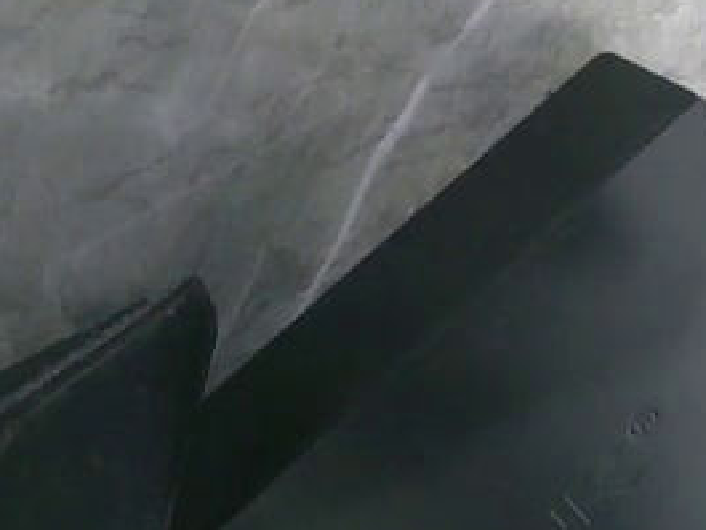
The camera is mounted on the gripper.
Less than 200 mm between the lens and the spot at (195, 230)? Yes.
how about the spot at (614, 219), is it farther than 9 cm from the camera Yes.
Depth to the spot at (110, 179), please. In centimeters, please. About 14.6 cm.
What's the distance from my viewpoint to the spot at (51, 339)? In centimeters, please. About 15.3 cm.
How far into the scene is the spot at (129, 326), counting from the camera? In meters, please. About 0.129 m.
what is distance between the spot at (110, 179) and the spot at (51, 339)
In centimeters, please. About 2.5 cm.
